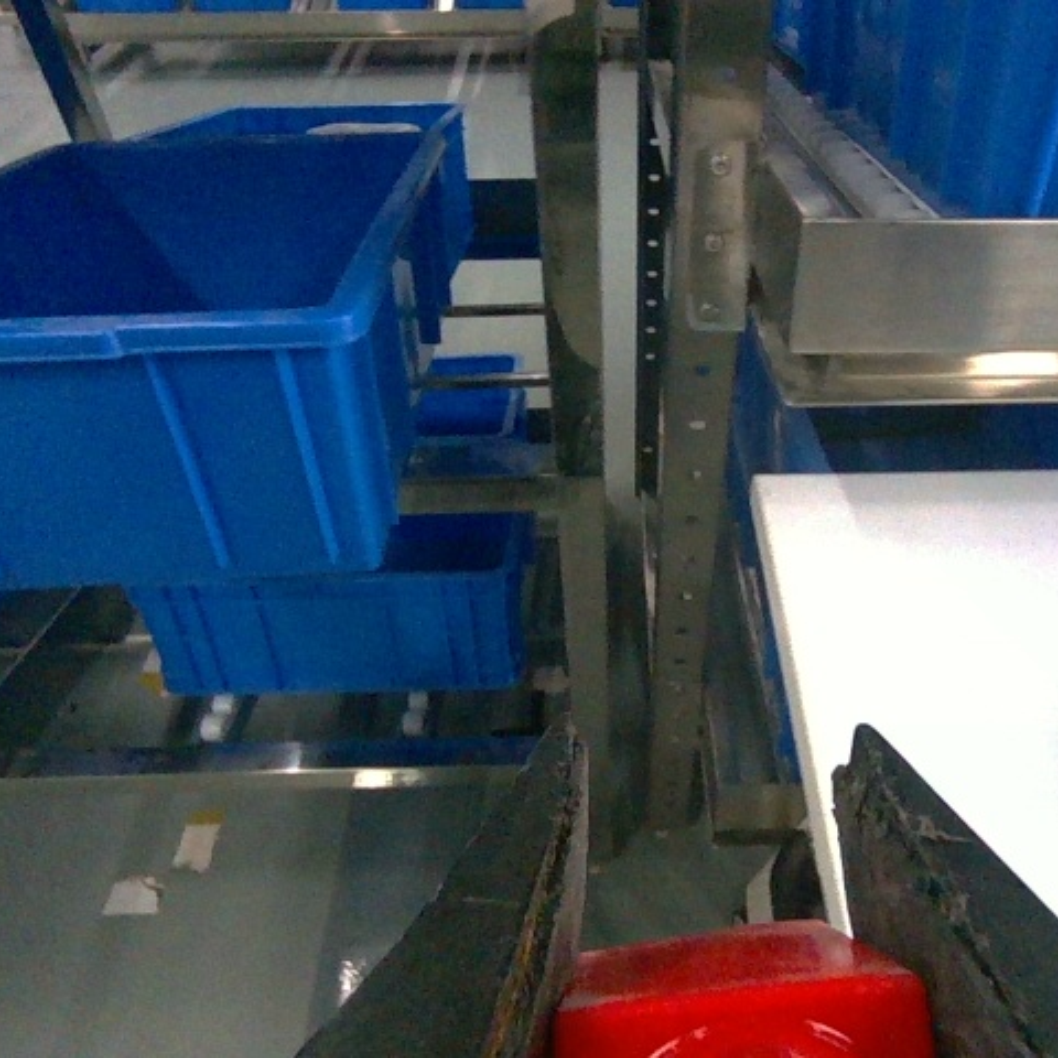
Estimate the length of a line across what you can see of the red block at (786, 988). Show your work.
Actual span ≈ 3.1 cm
Edge pixels: (567, 988), (924, 988)
Apparent span = 924 − 567 = 357 px
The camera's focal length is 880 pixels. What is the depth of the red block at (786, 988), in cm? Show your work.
Depth = focal length × actual span / apparent span = 880 × 3.1 / 357 = 7.6 cm
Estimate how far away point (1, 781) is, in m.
0.93
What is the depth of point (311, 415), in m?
0.47
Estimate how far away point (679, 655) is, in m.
0.88
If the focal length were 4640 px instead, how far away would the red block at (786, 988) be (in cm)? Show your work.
Depth = focal length × actual span / apparent span = 4640 × 3.1 / 357 = 40.3 cm
